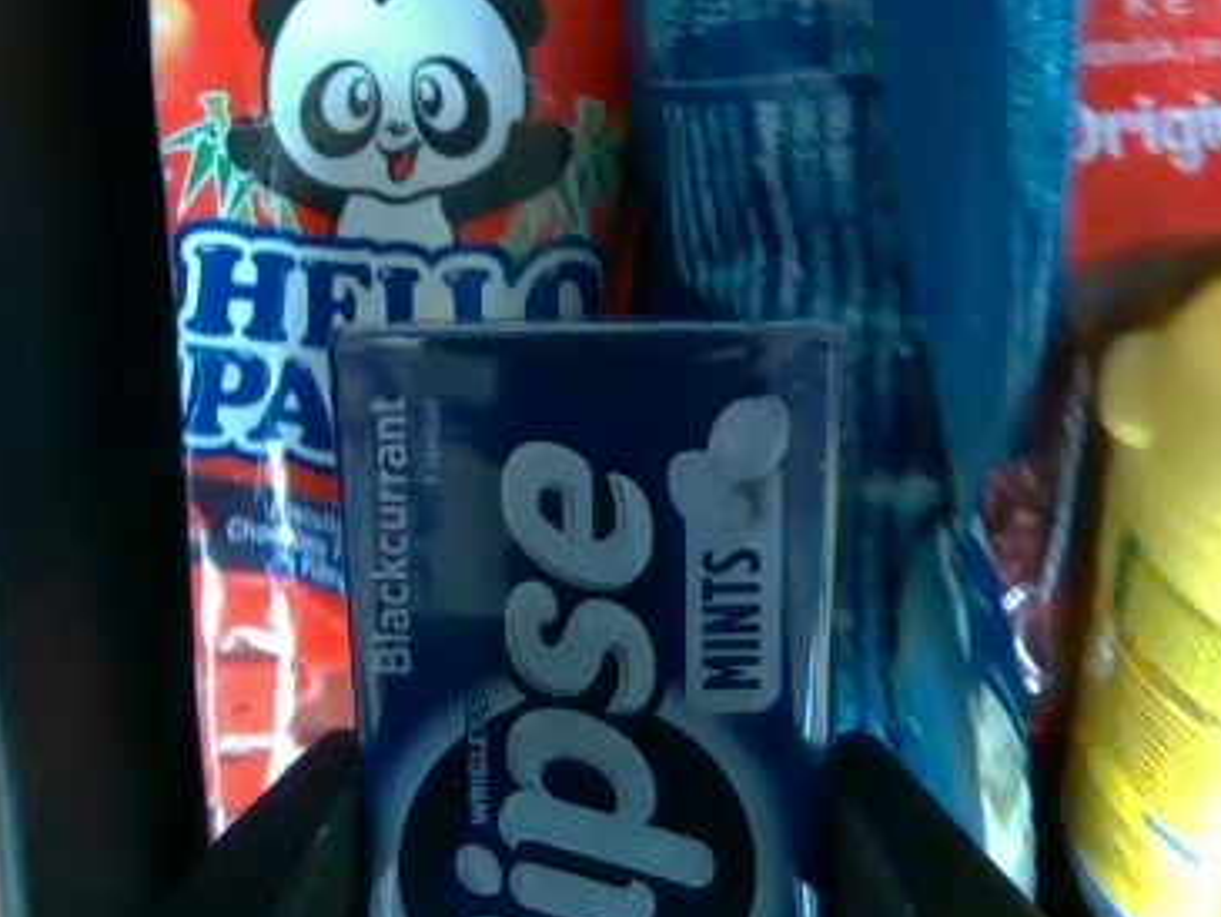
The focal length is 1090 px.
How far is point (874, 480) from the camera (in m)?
0.101
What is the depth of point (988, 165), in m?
0.093
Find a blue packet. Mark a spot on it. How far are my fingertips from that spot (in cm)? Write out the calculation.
Where the fingertips would meet: pixel (576, 796), depth ~ 9.5 cm
Blue packet: pixel (590, 463), depth ~ 7.5 cm
Ahead = object depth - fingertip depth = 7.5 - 9.5 = -2.0 cm
Right of the fingertips ~ 0.1 cm
Down from the fingertips ~ -3.0 cm
Distance = sqrt(ahead**2 + right**2 + down**2) = sqrt((-2.0)**2 + 0.1**2 + (-3.0)**2) = 3.6 cm
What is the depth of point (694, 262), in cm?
10.4
